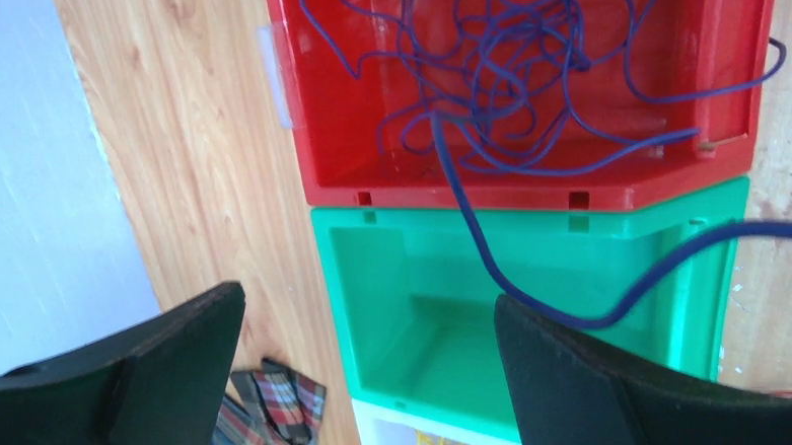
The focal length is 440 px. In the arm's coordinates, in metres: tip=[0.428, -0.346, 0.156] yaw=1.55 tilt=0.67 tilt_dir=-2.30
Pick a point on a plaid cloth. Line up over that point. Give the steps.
Plaid cloth: pixel (265, 434)
Where the gripper would land: (433, 235)
Gap right in the picture ≈ -0.191 m
Gap up in the picture ≈ -0.307 m
Picture right, in the arm's axes = (cos(yaw), sin(yaw)) = (cos(1.55), sin(1.55)) = (0.021, 1.000)
Picture up, in the arm's axes = (-sin(yaw), cos(yaw)) = (-1.000, 0.021)
Move = gap right × picture right + gap up × picture up = -0.191 × (0.021, 1.000) + (-0.307) × (-1.000, 0.021) = (0.303, -0.197) m
New position = tip + move = (0.428, -0.346) + (0.303, -0.197) = (0.731, -0.543) m
Length of the move = √(0.303² + (-0.197)²) = 0.361 m
Lined up already (within 0.02 m)? 0.361 ≥ 0.02, so no
